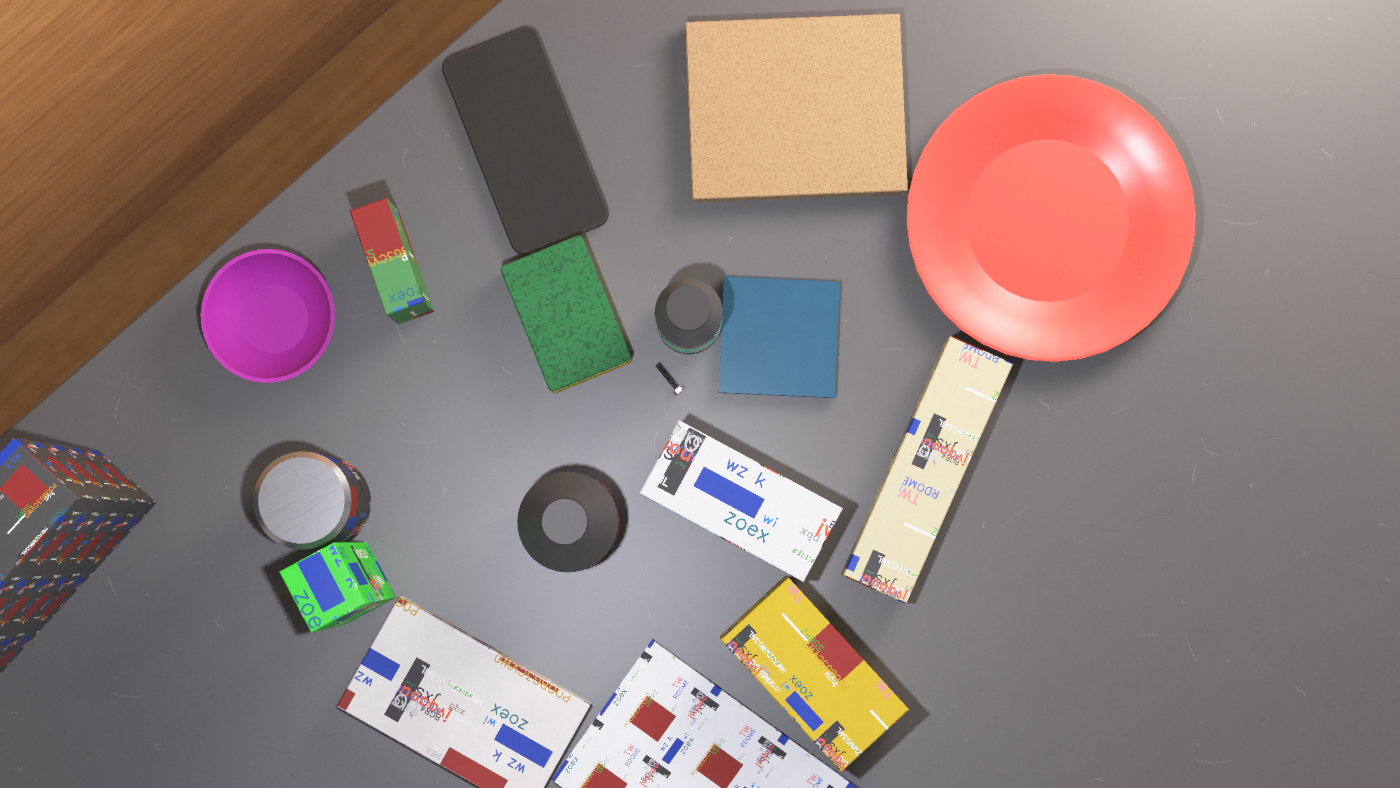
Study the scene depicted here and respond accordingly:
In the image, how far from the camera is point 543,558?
6.059 feet

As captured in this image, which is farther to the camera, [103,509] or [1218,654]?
[1218,654]

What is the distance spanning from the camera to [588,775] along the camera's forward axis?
1.92 meters

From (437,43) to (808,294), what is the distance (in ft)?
2.71

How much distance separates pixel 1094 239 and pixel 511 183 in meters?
0.42

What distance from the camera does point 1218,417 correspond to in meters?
1.96

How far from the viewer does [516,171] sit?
6.430 ft

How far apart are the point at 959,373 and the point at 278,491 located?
0.48m

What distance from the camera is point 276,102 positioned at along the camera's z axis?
8.660 feet

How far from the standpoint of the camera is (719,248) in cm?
196.5

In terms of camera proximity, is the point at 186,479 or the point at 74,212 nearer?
the point at 186,479

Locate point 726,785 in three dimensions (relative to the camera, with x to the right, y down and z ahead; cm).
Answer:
(1.9, 27.5, 191.6)

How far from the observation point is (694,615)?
6.403 feet

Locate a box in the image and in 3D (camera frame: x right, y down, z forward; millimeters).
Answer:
[813,673], at (78, 191, 1870)

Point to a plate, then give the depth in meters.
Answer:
(1051,217), 1.963 meters

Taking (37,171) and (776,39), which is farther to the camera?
(37,171)

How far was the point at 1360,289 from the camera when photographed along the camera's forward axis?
6.447 ft

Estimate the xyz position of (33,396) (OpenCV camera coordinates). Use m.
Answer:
(-0.644, 0.002, 2.640)

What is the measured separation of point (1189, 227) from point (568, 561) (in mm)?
505
